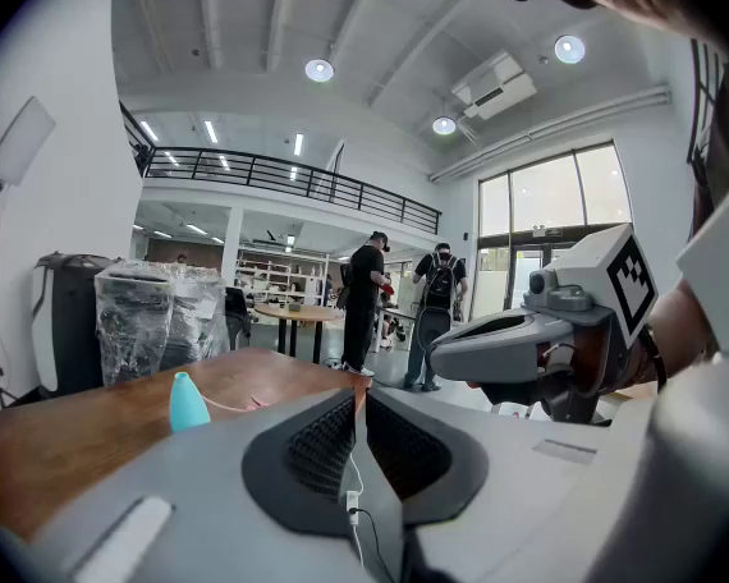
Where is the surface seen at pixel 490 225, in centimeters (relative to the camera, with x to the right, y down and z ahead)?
(320.0, -167.7, 429.3)

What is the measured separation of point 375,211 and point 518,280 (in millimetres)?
3709

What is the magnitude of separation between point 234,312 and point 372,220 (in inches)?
143.56

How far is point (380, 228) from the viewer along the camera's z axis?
4.474 metres

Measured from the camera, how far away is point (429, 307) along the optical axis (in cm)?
209.3

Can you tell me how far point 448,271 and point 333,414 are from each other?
2.251 metres

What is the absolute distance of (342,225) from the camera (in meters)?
4.121

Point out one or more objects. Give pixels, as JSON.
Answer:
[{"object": "bottle", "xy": [187, 404]}]

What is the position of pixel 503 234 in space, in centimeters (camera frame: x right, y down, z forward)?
(331.3, -136.4, 396.8)

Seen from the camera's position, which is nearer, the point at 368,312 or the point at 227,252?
the point at 368,312

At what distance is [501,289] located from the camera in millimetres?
3940

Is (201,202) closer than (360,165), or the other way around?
(201,202)

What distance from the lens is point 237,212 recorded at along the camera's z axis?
3215 mm

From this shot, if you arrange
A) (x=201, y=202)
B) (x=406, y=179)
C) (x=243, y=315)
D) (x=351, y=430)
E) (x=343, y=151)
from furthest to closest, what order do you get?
(x=406, y=179) > (x=343, y=151) > (x=201, y=202) > (x=243, y=315) > (x=351, y=430)

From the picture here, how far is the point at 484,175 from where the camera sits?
416.5 centimetres

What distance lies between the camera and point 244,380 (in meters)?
0.518

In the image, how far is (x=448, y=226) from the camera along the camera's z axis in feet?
17.017

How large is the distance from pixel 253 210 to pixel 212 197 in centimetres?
87.7
